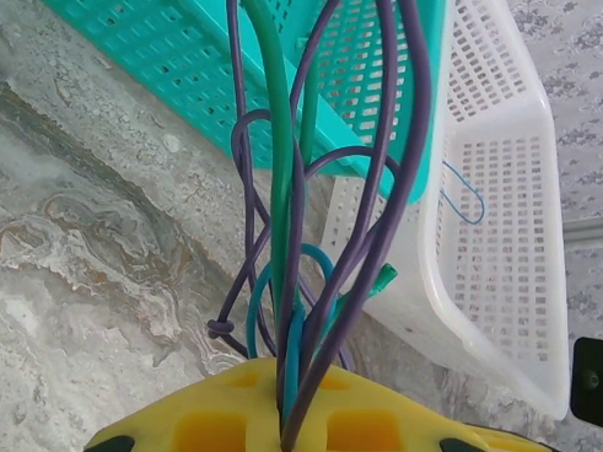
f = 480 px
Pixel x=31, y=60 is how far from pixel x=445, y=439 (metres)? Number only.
0.222
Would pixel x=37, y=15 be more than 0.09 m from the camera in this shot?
Yep
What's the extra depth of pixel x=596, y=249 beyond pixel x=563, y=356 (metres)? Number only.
0.478
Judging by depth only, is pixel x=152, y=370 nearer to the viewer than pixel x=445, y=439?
Nope
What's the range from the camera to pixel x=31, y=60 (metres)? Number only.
0.205
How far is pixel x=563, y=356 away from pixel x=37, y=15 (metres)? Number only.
0.445
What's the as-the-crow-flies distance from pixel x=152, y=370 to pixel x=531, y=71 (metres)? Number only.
0.483
